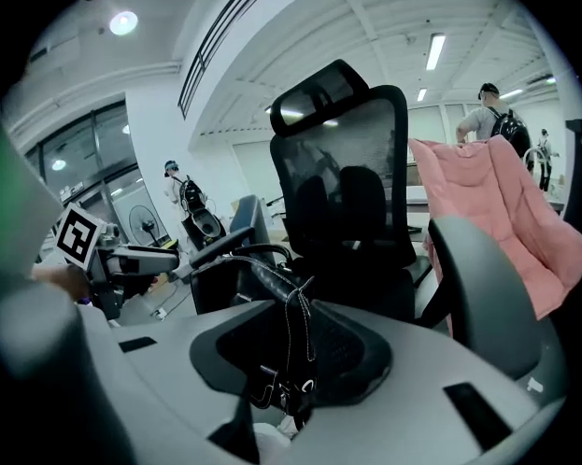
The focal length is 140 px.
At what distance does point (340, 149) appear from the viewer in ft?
1.296

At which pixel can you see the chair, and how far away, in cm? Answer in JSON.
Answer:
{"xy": [348, 197], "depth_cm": 41.3}

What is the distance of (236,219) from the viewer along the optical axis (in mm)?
759

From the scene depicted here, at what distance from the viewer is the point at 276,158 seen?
1.811ft

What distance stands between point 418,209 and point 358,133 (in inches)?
31.25

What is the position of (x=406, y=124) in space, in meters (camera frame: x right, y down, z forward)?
(0.303, -0.285, 0.250)

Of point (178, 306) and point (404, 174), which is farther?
point (178, 306)

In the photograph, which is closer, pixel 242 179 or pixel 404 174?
pixel 404 174

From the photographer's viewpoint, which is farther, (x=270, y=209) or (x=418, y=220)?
(x=270, y=209)

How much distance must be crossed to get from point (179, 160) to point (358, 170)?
370.5 centimetres

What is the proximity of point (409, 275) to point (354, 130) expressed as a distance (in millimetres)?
480

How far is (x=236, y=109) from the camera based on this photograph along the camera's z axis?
2.209 meters

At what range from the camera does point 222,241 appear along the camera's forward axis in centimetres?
43.7

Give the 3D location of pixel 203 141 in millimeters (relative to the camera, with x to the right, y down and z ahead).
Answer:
(-2123, -2185, 2741)

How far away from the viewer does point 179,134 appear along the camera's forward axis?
2349mm

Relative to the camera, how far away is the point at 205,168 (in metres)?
2.903

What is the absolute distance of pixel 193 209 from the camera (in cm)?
165.7

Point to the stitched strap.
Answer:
(288, 328)

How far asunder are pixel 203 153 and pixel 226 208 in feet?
4.820
